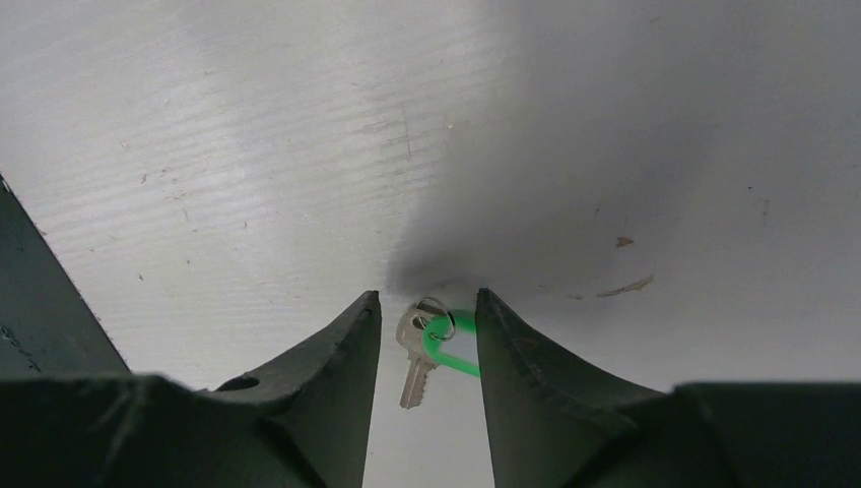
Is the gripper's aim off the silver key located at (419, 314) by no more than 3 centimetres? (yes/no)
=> Yes.
